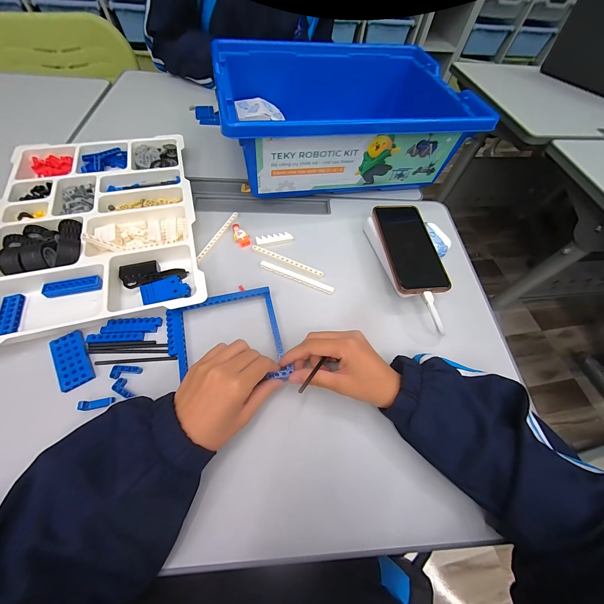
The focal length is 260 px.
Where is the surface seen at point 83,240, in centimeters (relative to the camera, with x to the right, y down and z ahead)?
(-29.8, -8.4, 35.2)

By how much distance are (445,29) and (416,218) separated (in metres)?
2.152

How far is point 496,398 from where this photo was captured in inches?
11.16

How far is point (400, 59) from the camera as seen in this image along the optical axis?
1.714 ft

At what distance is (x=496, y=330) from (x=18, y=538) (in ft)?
1.760

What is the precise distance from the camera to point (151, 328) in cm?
33.0

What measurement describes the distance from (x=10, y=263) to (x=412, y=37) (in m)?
2.331

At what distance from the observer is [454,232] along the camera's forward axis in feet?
1.503

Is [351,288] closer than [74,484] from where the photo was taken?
No

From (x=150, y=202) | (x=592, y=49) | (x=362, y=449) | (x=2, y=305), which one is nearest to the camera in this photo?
(x=362, y=449)

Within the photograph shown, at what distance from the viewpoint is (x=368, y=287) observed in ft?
1.279

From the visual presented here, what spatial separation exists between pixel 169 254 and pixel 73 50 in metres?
0.949

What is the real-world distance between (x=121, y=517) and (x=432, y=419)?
28.0 centimetres

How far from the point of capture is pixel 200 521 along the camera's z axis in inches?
9.75

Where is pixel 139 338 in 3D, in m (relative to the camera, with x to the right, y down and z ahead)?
(-0.205, 0.046, 0.325)

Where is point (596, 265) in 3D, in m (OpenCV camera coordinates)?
(0.946, -0.118, 0.830)

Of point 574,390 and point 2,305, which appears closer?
point 2,305

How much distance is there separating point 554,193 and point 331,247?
1436mm

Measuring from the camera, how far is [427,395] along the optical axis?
0.877 feet

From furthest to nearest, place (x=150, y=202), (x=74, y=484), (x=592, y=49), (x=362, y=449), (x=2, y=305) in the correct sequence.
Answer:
(x=592, y=49) > (x=150, y=202) > (x=2, y=305) > (x=362, y=449) > (x=74, y=484)

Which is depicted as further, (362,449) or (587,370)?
(587,370)

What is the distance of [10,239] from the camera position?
13.93 inches

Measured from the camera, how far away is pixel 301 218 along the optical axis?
17.80 inches
